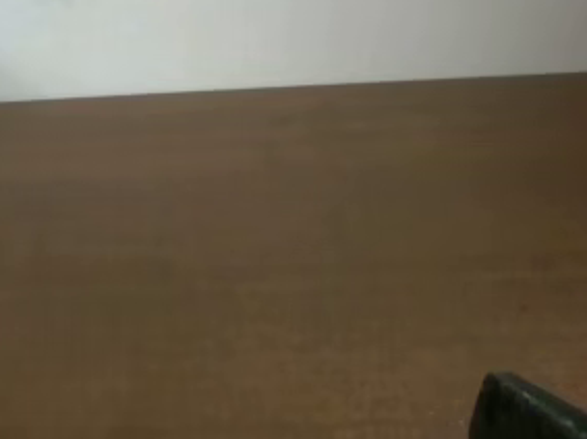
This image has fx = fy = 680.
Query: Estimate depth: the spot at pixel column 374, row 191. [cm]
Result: 48.8 cm or so.
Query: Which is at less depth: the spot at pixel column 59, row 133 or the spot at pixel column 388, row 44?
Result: The spot at pixel column 59, row 133, I think.
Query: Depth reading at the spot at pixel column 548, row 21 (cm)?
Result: Somewhere near 65.7 cm.
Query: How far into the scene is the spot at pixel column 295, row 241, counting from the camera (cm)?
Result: Estimated at 43.1 cm.
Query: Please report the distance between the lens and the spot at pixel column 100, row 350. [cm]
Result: It's roughly 34.0 cm from the lens.
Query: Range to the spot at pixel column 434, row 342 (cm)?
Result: Looks like 36.8 cm.
